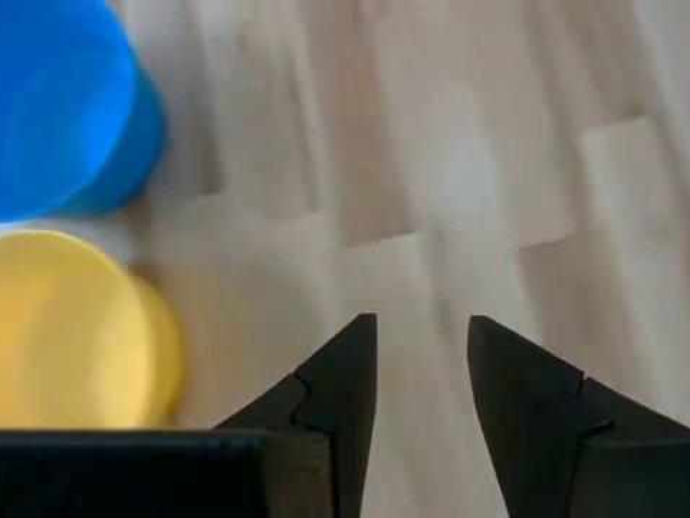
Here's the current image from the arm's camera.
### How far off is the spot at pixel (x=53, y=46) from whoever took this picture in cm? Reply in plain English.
The camera sees the spot at pixel (x=53, y=46) at a depth of 27 cm.

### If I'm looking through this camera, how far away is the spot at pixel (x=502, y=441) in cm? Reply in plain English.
The spot at pixel (x=502, y=441) is at a depth of 8 cm.

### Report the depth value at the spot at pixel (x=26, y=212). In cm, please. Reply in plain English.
The camera depth at the spot at pixel (x=26, y=212) is 25 cm.

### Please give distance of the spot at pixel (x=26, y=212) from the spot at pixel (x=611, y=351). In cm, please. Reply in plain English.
As the crow flies, the spot at pixel (x=26, y=212) to the spot at pixel (x=611, y=351) is 29 cm.

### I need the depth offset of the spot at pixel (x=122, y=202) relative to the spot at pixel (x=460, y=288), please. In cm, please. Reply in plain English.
The additional distance from the camera to the spot at pixel (x=122, y=202), beyond the spot at pixel (x=460, y=288), is 4 cm.

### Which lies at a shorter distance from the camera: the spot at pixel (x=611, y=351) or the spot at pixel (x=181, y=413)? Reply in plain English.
Of the spot at pixel (x=611, y=351) and the spot at pixel (x=181, y=413), the shallower in depth is the spot at pixel (x=611, y=351).

